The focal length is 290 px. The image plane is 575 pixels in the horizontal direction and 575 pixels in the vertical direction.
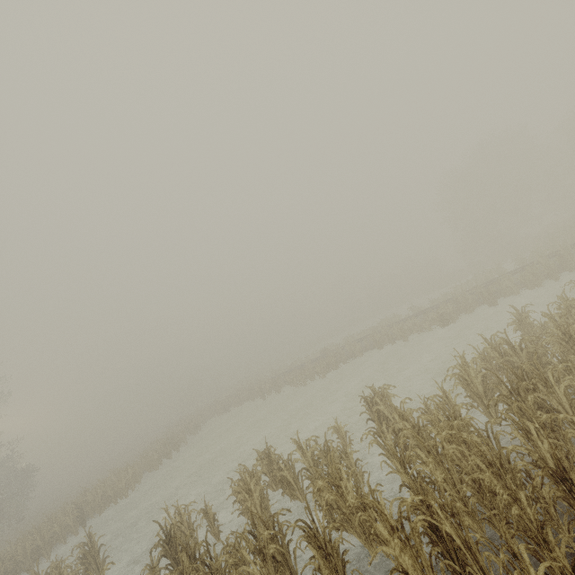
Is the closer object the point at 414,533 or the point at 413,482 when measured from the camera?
the point at 414,533

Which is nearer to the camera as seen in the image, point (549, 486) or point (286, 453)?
point (549, 486)

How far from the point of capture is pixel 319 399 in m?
20.8

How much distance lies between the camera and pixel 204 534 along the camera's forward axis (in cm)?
1041

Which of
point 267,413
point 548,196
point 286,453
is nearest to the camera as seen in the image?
point 286,453

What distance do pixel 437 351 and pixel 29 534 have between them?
2811 cm

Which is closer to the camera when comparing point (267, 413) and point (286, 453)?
point (286, 453)

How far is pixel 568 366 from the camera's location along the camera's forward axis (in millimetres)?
6469

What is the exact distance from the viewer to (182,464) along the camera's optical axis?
22.5 m

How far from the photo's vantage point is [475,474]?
458cm

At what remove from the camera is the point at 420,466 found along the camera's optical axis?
5312mm

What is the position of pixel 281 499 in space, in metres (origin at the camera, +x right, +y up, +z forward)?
(-0.20, -7.37, 9.98)

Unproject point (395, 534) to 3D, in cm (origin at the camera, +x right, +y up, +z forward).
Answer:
(148, -337, 393)

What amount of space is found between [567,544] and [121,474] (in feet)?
87.2

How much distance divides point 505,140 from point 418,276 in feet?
93.5

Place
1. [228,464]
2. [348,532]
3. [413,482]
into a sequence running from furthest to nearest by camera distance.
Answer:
[228,464], [348,532], [413,482]

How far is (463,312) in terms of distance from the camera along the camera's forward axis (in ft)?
72.3

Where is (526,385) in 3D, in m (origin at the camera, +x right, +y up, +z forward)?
(4.56, -1.88, 5.50)
